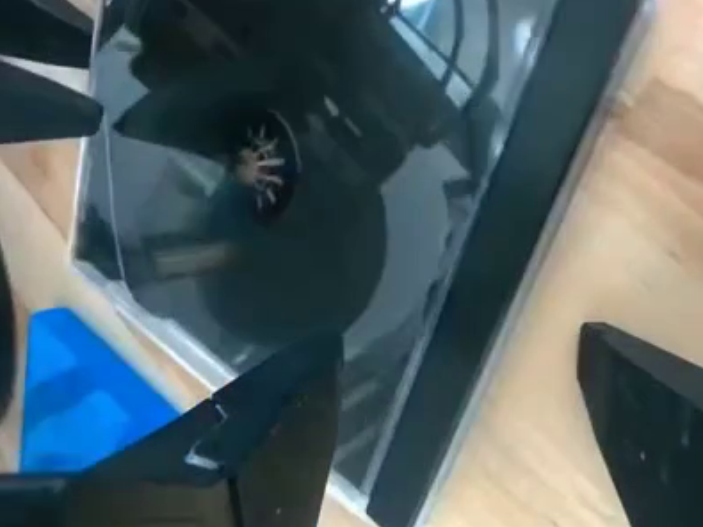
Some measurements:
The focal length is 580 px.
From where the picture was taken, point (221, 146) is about 0.151m away.
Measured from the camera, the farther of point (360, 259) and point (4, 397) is point (4, 397).
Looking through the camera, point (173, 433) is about 0.069m away.
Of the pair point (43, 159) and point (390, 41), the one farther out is point (43, 159).
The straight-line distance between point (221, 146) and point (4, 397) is 0.193m.
